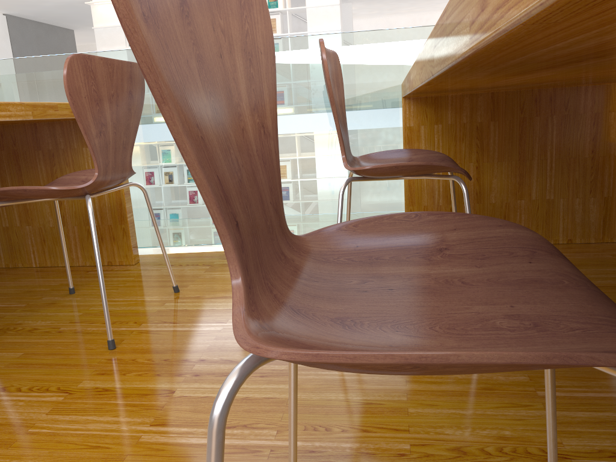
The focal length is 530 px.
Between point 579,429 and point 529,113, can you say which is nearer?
point 579,429

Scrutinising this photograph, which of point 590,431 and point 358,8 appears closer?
point 590,431

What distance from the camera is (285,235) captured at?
0.55 meters

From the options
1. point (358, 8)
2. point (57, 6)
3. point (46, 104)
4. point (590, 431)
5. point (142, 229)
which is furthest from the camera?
point (358, 8)

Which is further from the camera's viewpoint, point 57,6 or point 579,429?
point 57,6

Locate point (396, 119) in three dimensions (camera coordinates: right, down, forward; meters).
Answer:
(0.33, -0.41, 1.98)

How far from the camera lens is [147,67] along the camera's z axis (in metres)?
0.29

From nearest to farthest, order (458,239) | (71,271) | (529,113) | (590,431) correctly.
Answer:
1. (458,239)
2. (590,431)
3. (529,113)
4. (71,271)

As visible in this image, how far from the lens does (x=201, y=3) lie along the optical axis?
435 millimetres

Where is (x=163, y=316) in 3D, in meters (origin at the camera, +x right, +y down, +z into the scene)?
(-0.40, 0.24, 1.49)

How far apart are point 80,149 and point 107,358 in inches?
39.7

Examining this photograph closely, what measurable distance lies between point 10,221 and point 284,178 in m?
1.08

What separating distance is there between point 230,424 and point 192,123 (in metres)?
0.74

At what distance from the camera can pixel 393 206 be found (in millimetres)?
2055

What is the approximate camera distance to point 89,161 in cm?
197

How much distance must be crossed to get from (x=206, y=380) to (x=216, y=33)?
817mm

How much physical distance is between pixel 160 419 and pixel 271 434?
219 mm

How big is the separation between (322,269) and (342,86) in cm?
110

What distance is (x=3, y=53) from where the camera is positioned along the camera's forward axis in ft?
27.4

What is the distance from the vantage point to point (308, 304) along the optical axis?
0.45 metres

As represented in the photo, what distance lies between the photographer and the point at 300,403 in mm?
999

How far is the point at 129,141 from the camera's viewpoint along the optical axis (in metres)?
1.46

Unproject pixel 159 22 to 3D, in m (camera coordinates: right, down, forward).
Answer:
(-0.09, -0.12, 0.32)
